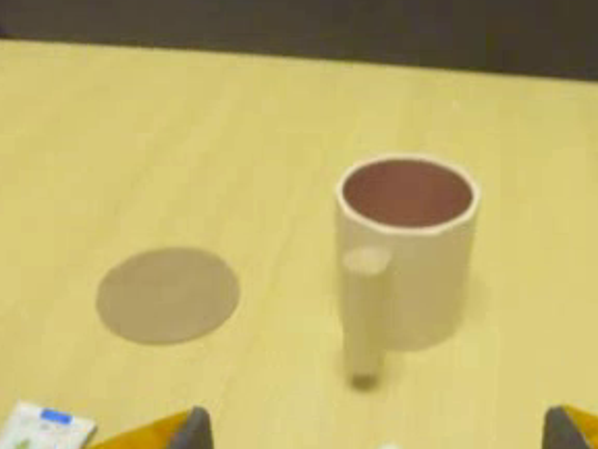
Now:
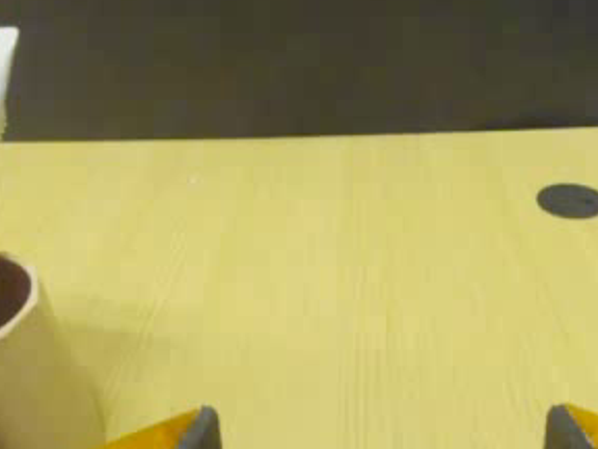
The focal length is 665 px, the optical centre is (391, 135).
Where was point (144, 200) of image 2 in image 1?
[418, 119]
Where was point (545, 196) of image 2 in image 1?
out of view
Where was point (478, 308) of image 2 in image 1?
out of view
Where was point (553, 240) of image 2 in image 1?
out of view
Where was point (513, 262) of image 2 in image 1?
out of view
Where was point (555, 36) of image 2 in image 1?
out of view
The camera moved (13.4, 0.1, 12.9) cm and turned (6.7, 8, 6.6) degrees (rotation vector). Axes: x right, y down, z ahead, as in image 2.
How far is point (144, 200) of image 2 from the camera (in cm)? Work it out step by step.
Same point in image 1: (418, 119)
Lens distortion: too large to triangulate
Depth ≈ 49.7 cm
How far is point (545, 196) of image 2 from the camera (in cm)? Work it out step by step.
Same point in image 1: out of view, so can't triangulate
Depth ≈ 49.4 cm
